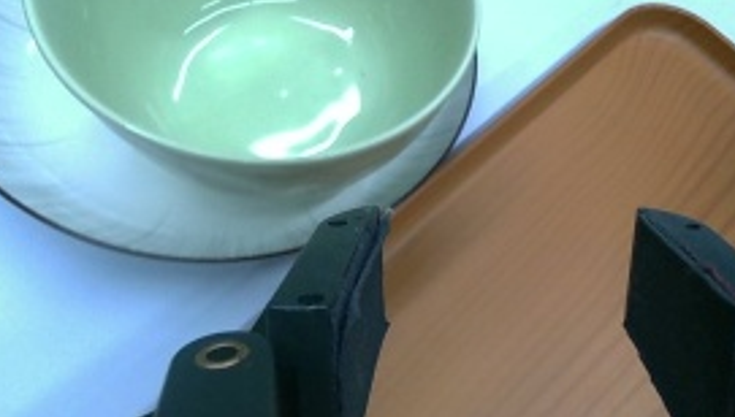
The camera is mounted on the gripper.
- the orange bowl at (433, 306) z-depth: Not visible
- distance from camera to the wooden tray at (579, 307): 212 millimetres
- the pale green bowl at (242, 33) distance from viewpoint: 246 millimetres
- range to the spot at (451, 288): 212 millimetres
